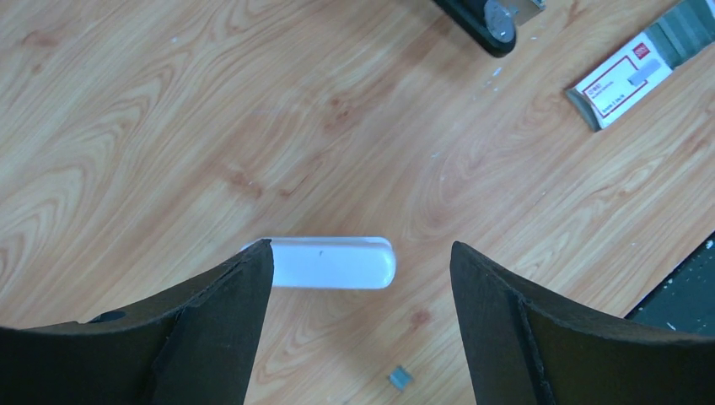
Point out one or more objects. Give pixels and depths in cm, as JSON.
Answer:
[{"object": "small white stapler", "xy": [333, 262], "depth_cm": 23.2}]

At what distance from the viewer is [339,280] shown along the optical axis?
232mm

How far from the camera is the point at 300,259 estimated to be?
234 mm

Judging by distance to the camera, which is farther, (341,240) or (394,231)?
(394,231)

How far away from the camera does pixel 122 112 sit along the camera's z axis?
0.27m

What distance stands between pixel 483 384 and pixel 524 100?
0.23 m

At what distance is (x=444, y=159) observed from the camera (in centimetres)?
27.9

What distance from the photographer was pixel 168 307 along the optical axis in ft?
0.26

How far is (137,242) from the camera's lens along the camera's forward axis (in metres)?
0.27

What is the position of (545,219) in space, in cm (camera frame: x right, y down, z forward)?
(14.2, 1.1, 28.3)

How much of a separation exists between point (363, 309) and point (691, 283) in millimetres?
261

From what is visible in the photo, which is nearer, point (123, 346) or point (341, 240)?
point (123, 346)

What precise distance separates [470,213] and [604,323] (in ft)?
0.70

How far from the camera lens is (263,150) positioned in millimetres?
274

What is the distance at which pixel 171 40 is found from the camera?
0.27 metres

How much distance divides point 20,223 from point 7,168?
4.2 cm

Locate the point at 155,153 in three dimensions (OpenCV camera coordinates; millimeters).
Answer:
(-156, -40, 272)

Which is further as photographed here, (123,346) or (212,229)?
(212,229)
